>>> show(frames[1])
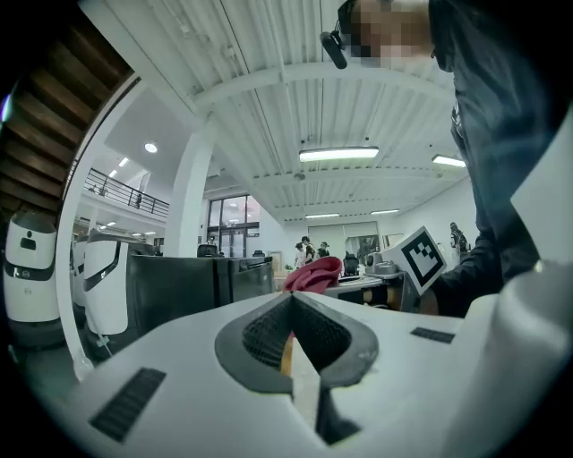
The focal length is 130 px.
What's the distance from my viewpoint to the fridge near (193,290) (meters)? 0.23 m, roughly.
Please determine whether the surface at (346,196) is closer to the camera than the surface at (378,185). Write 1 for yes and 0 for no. 0
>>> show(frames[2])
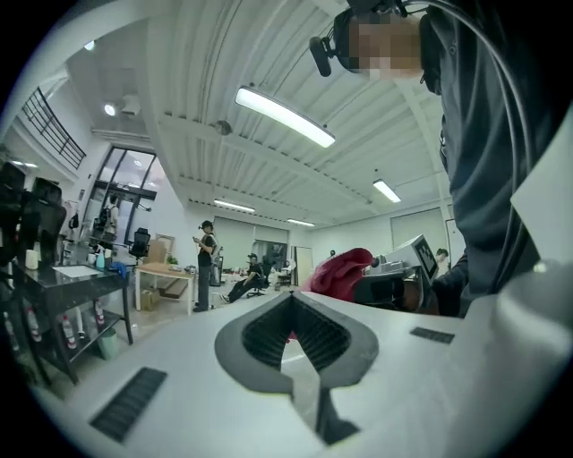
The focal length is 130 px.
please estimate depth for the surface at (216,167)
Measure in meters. It's 2.43 m away.
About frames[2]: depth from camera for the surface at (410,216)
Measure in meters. 3.46 m, roughly.
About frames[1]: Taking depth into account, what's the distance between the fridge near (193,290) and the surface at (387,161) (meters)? They're about 3.40 m apart.
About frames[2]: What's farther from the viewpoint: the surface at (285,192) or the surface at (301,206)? The surface at (301,206) is the farther one.
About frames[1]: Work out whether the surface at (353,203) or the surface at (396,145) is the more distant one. The farther one is the surface at (353,203).
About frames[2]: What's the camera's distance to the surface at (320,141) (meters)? The camera is 1.49 m from the surface at (320,141).
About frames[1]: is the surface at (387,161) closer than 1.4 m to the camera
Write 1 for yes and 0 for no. 0
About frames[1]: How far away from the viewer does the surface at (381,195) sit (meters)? Its depth is about 3.92 m.
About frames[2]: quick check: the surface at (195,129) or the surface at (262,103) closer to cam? The surface at (262,103) is closer to the camera.
